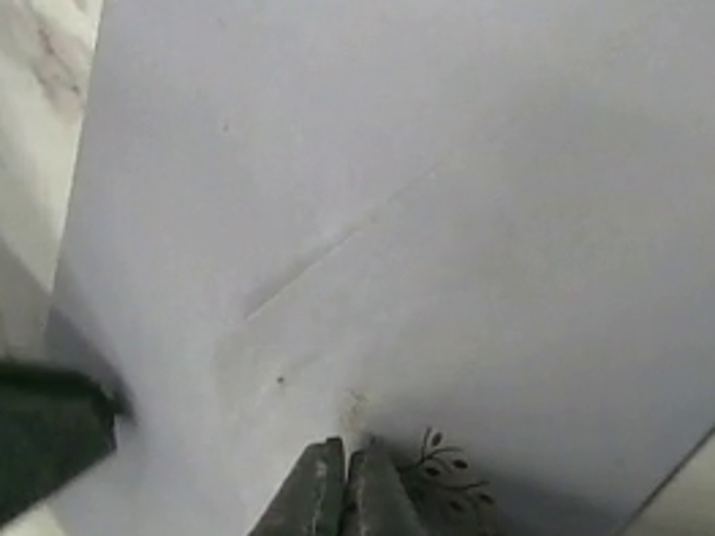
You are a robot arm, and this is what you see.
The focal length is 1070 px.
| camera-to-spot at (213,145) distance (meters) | 0.160 |
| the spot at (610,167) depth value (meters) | 0.109 |
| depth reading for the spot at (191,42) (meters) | 0.158 |
